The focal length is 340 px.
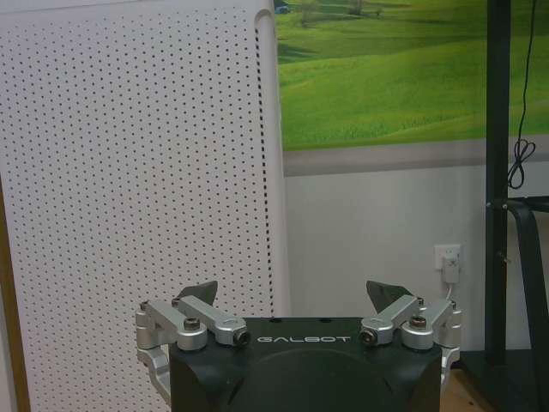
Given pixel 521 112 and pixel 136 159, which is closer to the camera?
pixel 136 159

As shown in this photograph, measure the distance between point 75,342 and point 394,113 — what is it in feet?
3.481

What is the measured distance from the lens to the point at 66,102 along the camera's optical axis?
24.74 inches

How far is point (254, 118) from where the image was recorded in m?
0.611

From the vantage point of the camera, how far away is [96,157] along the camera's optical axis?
2.085 feet

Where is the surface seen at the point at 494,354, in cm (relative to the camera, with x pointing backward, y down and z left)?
(-101.9, 43.4, -66.2)

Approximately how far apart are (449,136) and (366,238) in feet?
1.377

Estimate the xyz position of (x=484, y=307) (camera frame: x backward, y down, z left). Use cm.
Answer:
(-113.4, 32.6, -70.2)

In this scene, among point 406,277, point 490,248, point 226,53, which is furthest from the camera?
point 406,277

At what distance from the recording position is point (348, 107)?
110.2 centimetres

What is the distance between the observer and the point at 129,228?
646 mm

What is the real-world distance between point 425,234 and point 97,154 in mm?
986

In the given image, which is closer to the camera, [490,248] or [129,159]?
[129,159]

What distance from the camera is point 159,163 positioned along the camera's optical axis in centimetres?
62.9

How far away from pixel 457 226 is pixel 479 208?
8.9cm

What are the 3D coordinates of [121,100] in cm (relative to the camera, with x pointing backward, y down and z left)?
(-62.1, -20.3, 28.6)

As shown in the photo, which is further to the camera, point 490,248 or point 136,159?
point 490,248

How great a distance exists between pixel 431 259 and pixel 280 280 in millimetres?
704

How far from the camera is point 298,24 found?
108.7 cm

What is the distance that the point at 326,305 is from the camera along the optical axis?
1.180 metres

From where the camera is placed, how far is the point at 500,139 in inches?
37.16

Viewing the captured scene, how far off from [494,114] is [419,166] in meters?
0.252

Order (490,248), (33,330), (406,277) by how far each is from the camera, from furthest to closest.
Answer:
(406,277), (490,248), (33,330)
